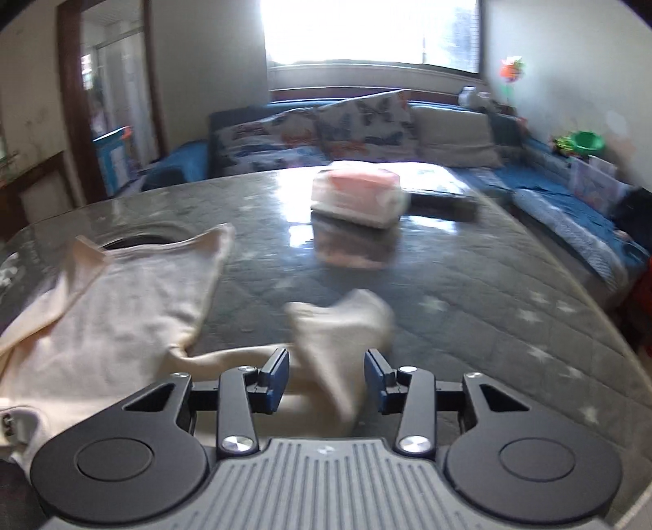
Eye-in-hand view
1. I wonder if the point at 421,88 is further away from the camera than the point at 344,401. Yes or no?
yes
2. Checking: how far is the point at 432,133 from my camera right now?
1.714 m
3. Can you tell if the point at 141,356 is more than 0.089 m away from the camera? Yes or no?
yes
